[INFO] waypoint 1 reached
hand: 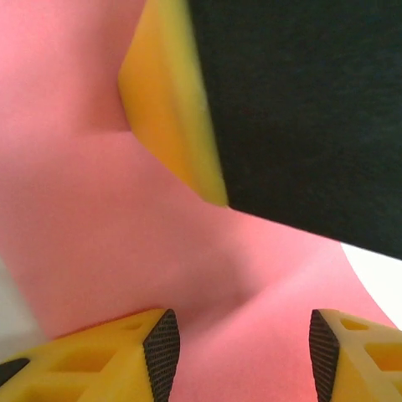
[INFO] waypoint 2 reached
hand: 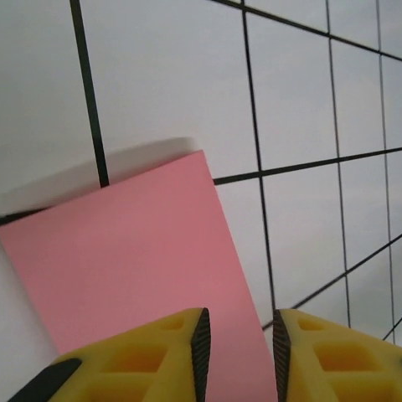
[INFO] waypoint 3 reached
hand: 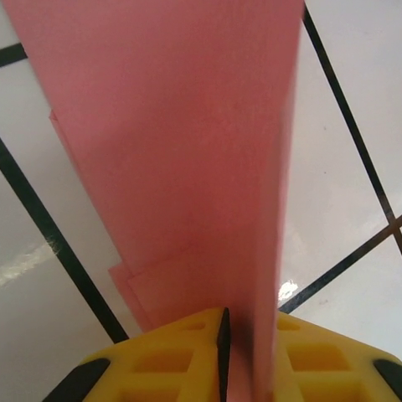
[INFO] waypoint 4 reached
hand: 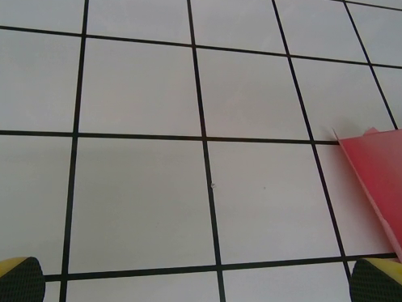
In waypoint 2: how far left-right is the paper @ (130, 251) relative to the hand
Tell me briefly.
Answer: Best guess: 0.050 m to the left.
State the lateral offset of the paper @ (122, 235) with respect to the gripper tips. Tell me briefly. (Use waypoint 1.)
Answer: Estimate: 0.031 m to the left.
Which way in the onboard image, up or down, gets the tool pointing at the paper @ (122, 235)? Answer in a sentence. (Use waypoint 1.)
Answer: Nudge it up.
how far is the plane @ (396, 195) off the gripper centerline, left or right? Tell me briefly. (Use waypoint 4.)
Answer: Roughly 0.163 m to the right for the plane @ (396, 195).
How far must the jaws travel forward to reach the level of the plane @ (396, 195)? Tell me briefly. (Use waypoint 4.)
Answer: Something like 0.148 m.
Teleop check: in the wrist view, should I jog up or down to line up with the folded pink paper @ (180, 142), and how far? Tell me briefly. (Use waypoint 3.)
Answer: Roughly 0.046 m up.
